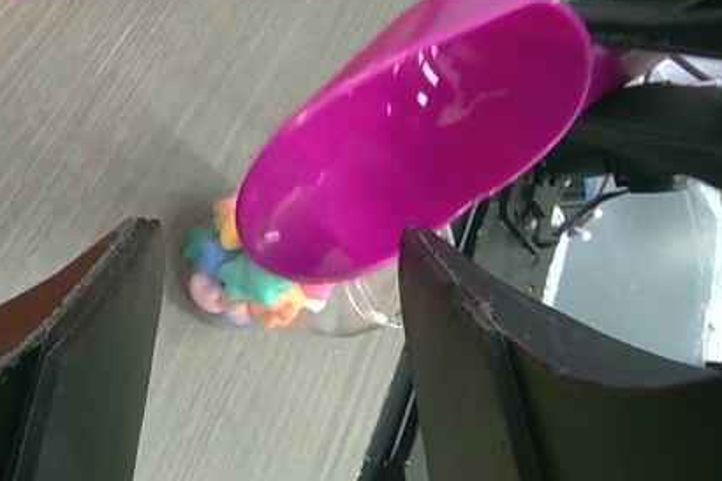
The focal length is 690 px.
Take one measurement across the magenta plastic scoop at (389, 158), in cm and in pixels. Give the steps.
Physical span ≈ 10.0 cm
Edges: (268, 270), (560, 4)
Span in pixels = √((560 − 268)² + (270 − 4)²) = 395 px
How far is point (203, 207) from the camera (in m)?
0.379
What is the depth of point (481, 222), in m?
0.569
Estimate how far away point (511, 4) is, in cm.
17.0
